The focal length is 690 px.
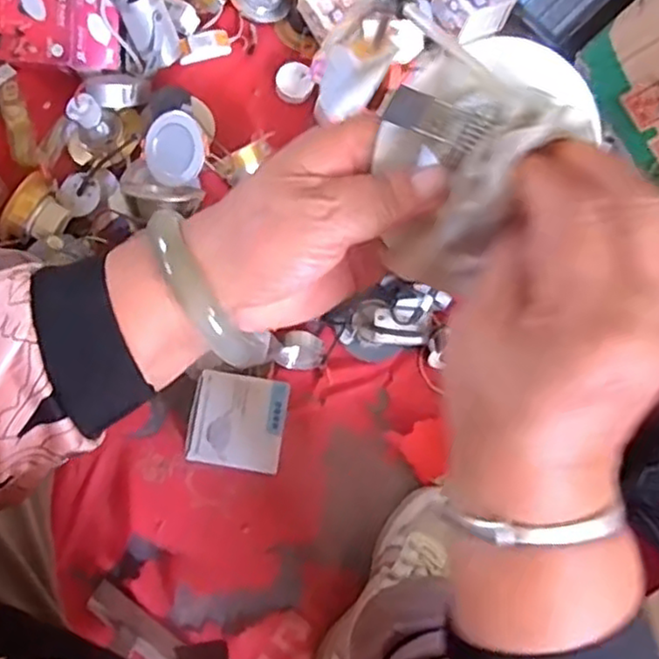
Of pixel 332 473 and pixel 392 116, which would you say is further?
pixel 332 473

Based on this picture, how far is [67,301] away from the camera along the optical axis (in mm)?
273

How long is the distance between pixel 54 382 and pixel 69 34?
679 millimetres

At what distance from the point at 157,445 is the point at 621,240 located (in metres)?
0.673

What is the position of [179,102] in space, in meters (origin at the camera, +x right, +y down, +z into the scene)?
(-0.185, -0.277, 0.800)

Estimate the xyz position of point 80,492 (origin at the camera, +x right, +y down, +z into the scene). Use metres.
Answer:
(-0.289, 0.185, 0.785)

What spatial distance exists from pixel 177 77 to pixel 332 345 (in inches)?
16.33

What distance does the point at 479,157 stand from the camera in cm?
24.8

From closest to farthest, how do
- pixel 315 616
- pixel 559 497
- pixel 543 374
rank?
pixel 543 374 < pixel 559 497 < pixel 315 616

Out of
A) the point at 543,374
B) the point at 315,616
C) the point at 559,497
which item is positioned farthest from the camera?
the point at 315,616

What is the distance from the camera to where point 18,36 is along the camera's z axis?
0.788 metres

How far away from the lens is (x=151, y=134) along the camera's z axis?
2.604 feet

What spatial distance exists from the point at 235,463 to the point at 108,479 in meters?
0.164

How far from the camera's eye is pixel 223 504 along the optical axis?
2.655 ft

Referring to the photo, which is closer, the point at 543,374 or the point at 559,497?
the point at 543,374

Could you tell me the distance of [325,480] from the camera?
82.1 centimetres

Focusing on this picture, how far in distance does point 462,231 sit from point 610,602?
0.140 metres

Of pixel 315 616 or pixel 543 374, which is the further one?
pixel 315 616

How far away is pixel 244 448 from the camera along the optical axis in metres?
0.736

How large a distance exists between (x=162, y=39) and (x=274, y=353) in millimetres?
411

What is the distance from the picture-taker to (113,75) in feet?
2.671

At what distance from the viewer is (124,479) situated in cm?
77.7

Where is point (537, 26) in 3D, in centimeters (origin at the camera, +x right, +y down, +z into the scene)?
(24.0, -35.9, 81.6)
